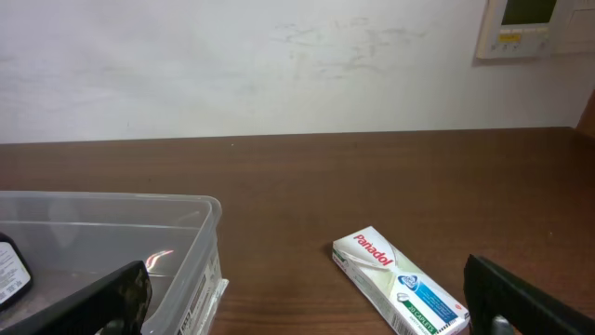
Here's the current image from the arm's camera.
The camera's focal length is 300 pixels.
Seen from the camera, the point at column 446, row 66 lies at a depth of 56 cm.
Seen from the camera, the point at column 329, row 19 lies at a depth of 52 cm.
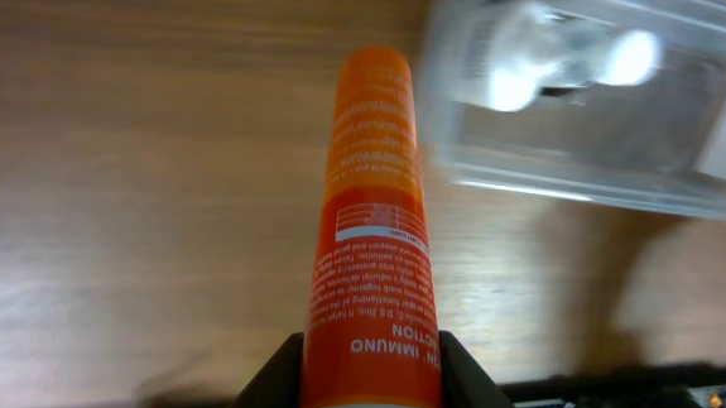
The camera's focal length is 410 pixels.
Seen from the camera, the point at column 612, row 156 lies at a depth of 38 cm.
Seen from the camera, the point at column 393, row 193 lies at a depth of 10 cm.
